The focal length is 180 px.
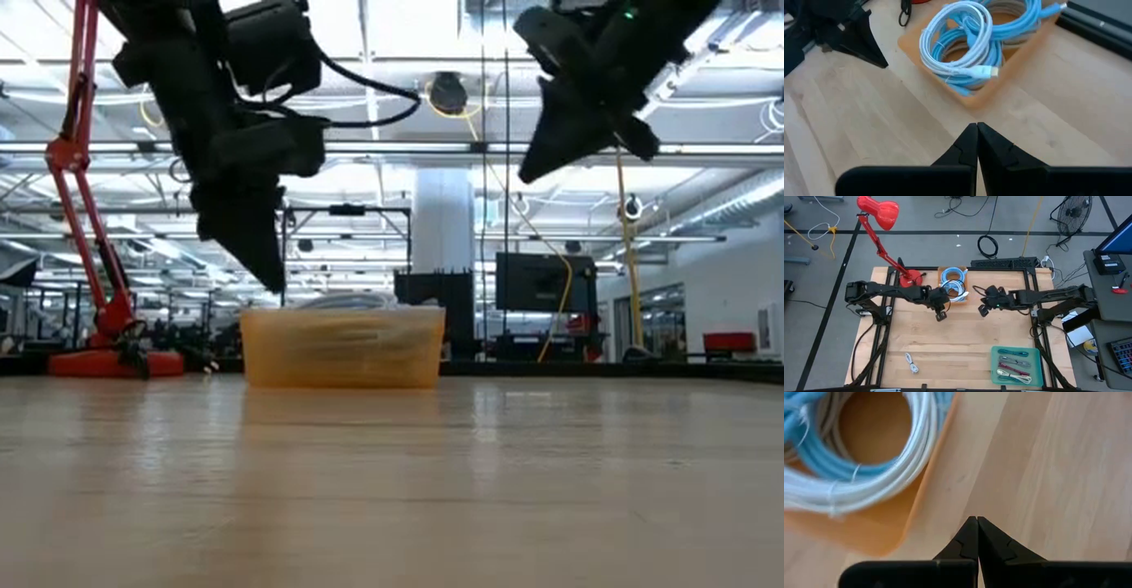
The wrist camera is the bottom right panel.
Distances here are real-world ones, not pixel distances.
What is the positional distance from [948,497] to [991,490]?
1.87 inches

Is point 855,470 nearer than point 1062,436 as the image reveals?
Yes

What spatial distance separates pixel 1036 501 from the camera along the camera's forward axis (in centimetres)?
19.6

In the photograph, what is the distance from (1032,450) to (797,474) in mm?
223

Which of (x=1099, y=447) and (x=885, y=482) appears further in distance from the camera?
(x=1099, y=447)

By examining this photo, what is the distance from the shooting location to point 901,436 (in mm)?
193

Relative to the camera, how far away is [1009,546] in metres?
0.068

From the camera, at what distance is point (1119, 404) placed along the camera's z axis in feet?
0.697

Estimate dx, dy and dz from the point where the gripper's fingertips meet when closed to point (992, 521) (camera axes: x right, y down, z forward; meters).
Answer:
(0.026, 0.013, 0.081)

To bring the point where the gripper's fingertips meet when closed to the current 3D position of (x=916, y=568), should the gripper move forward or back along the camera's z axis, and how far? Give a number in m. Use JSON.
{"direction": "back", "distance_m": 0.074}

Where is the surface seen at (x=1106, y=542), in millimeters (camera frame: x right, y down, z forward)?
(166, 57, 196)

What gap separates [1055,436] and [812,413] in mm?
248

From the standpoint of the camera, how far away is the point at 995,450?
0.651ft

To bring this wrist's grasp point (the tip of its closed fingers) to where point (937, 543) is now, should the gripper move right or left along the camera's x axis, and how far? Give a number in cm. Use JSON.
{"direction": "left", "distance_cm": 3.4}

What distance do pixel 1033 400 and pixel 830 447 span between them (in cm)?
22.8

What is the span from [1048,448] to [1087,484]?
0.203ft

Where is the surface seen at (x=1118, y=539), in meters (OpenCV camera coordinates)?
(0.180, 0.054, 0.197)

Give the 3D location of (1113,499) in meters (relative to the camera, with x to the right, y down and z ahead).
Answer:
(0.178, 0.009, 0.201)

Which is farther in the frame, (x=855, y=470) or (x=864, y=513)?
(x=864, y=513)

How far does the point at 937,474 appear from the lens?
19.2cm

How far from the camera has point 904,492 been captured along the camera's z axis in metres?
0.187

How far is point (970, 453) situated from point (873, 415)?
0.115 m

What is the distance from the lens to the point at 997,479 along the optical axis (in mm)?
195

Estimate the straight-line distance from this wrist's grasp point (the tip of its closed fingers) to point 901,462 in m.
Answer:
0.079

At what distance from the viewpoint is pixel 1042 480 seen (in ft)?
0.650
